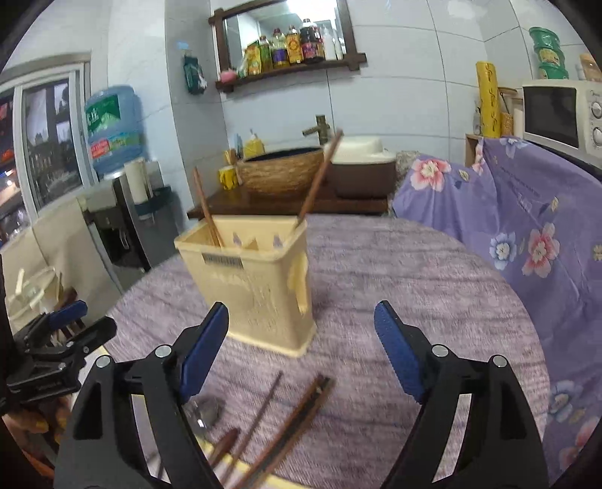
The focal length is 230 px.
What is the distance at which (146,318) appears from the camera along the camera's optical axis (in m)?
0.34

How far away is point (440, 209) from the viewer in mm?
602

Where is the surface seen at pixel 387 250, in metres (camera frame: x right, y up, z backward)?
(0.166, -0.015, -0.429)

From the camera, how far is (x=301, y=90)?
95.5 centimetres

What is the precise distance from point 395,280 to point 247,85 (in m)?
1.17

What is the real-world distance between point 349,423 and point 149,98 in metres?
1.22

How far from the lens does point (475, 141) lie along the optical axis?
2.625 feet

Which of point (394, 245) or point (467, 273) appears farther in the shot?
point (394, 245)

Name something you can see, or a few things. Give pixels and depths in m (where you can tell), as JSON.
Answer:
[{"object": "flowered purple cloth", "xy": [527, 226]}, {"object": "rice cooker", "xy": [361, 166], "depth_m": 0.626}]

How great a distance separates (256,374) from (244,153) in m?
1.10

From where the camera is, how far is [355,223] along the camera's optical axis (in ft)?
1.80

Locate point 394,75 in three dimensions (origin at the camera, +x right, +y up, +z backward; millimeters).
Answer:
(436, 786, -818)

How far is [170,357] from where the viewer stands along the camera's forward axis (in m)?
0.07

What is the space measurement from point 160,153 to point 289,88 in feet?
2.26

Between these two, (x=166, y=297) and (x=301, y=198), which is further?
(x=301, y=198)

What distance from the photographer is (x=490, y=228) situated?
61.1 cm

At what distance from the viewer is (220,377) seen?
0.791 ft

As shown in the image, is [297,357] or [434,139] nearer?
[297,357]
